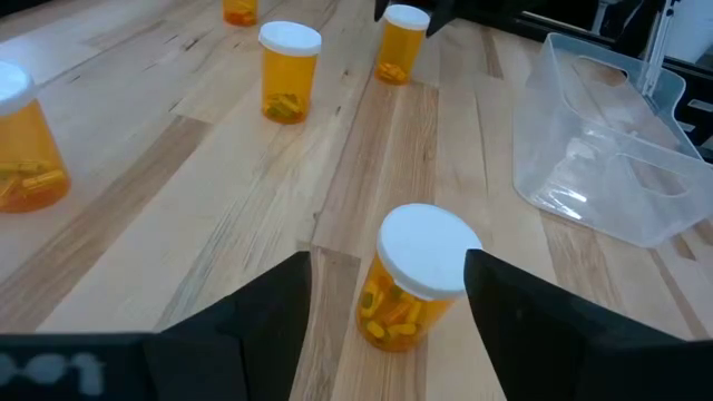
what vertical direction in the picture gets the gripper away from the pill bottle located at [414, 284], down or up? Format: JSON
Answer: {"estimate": "up"}
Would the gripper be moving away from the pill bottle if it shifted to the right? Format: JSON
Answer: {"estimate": false}
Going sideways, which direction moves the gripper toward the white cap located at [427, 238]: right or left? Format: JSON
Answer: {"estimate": "right"}
